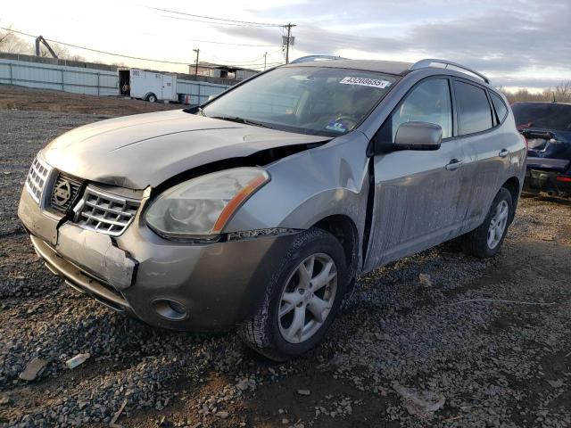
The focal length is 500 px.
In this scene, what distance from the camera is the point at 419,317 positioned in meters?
3.67

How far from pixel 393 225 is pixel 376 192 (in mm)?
390

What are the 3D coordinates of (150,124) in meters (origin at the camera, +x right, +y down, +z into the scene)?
(-0.89, -0.59, 3.29)

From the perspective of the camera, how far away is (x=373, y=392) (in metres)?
2.69

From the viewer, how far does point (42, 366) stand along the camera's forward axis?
2.57 meters

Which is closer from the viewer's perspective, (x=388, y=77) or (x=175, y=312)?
(x=175, y=312)

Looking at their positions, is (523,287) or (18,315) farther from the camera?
(523,287)

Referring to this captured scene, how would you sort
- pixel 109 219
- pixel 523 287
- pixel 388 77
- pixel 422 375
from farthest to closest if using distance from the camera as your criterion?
pixel 523 287
pixel 388 77
pixel 422 375
pixel 109 219

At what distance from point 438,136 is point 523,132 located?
624 centimetres

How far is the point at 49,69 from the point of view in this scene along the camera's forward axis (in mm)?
40438

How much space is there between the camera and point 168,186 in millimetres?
2414

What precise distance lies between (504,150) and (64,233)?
4.02 meters

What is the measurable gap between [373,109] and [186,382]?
2060mm

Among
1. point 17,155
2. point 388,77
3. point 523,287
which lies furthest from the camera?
point 17,155

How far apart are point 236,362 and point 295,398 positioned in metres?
0.42

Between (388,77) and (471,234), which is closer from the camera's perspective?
(388,77)

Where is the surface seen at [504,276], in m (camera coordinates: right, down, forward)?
(2.12, 0.61, 4.82)

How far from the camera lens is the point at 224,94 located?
4.35 metres

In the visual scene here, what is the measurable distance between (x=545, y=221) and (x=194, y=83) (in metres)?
41.2

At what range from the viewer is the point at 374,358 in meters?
3.02

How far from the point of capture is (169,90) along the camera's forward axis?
134ft

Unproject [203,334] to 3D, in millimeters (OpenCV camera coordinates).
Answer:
(-459, 679, 2799)

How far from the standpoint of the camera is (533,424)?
256 cm
